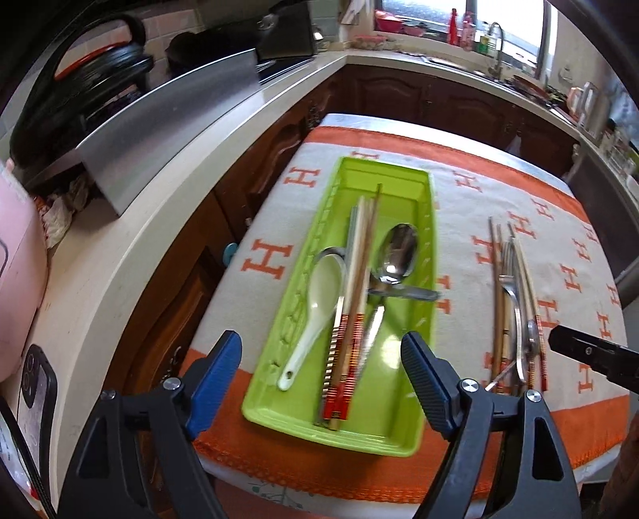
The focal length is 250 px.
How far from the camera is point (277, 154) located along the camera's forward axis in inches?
17.26

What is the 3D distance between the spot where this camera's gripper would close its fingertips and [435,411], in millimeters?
76

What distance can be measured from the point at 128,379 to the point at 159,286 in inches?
4.37

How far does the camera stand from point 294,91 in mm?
368

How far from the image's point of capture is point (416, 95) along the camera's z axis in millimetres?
709

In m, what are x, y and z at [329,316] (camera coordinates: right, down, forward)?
(0.010, 0.039, 0.208)

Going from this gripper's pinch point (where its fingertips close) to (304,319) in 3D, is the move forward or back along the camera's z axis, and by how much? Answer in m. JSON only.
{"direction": "forward", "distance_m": 0.088}

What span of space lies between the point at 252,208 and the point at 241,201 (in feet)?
0.129

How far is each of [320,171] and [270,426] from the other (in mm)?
330

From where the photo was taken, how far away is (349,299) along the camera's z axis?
8.43 inches

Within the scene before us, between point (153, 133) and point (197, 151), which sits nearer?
point (153, 133)

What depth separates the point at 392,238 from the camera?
23.7 cm

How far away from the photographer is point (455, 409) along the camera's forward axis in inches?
2.39

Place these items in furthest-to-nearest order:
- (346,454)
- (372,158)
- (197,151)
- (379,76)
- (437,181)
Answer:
(379,76), (372,158), (437,181), (197,151), (346,454)

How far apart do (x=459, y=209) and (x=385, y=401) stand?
0.266 m

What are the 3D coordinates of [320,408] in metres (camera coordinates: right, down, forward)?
(0.002, 0.110, 0.175)

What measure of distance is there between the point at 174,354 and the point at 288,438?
0.185 metres

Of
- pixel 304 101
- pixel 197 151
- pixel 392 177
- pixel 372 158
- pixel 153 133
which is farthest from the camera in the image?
pixel 304 101

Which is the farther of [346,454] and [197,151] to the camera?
[197,151]

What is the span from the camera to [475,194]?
12.36 inches

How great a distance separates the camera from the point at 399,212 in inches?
11.44

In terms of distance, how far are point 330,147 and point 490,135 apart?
846 mm

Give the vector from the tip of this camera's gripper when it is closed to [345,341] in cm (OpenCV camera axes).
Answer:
(2.3, 2.3, 6.3)

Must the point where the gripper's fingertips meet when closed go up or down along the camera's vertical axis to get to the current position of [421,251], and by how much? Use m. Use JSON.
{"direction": "up", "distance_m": 0.055}

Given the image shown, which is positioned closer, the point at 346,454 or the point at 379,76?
the point at 346,454

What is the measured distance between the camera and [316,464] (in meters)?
0.152

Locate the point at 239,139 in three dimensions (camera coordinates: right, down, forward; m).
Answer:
(-0.100, -0.165, 0.268)
